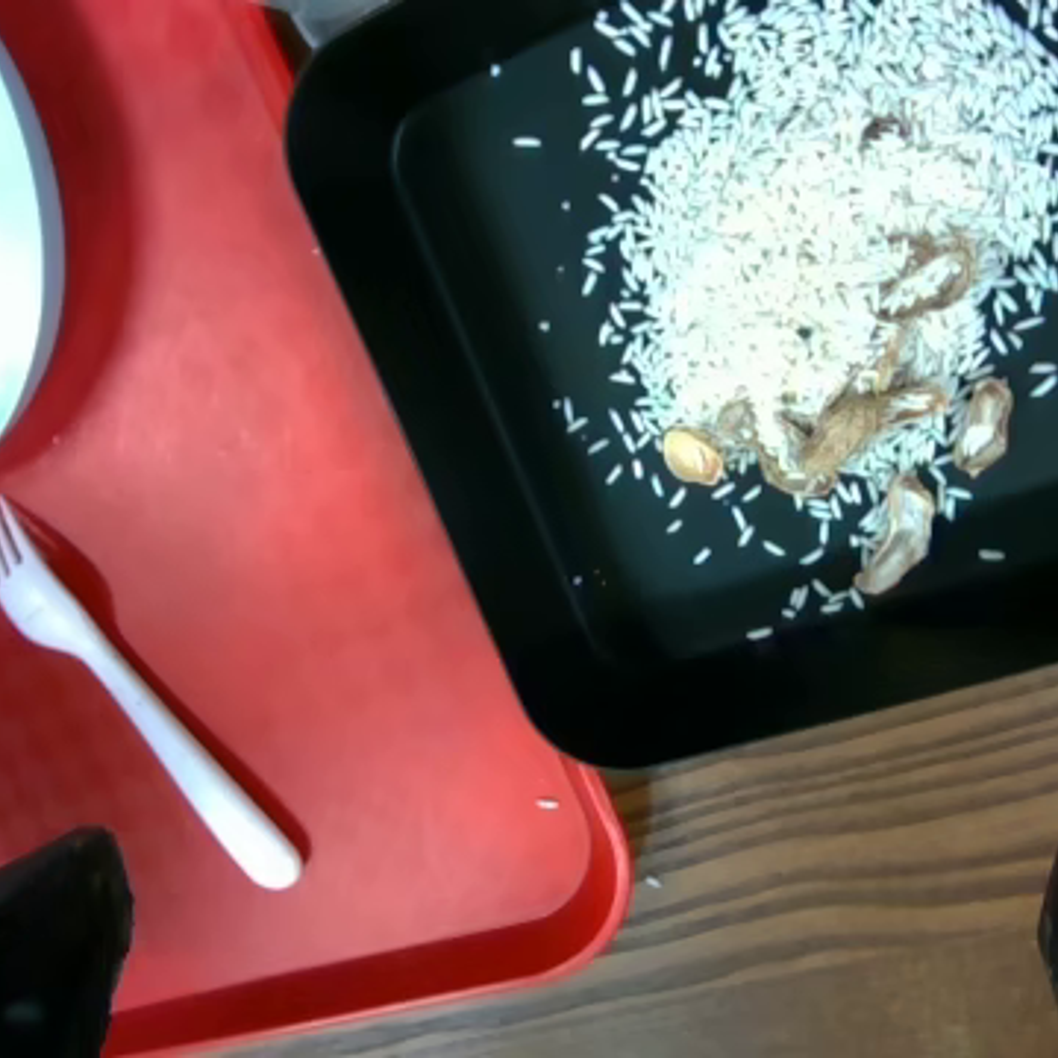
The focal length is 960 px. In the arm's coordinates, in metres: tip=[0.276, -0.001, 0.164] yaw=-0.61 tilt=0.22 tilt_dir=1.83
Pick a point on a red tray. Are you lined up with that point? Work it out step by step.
Red tray: pixel (204, 456)
Spot straight below the gripper: (696, 483)
Gap right in the picture ≈ -0.147 m
Gap up in the picture ≈ -0.001 m
Picture right, in the arm's axes = (cos(yaw), sin(yaw)) = (cos(-0.61), sin(-0.61)) = (0.820, -0.573)
Picture up, in the arm's axes = (-sin(yaw), cos(yaw)) = (0.573, 0.820)
Move = gap right * picture right + gap up * picture up = -0.147 * (0.820, -0.573) + (-0.001) * (0.573, 0.820) = (-0.121, 0.083) m
Target = tip + move = (0.276, -0.001) + (-0.121, 0.083) = (0.155, 0.082) m
Length of the move = sqrt((-0.121)^2 + 0.083^2) = 0.147 m
Lined up (within 0.02 m)? 0.147 >= 0.02, so no
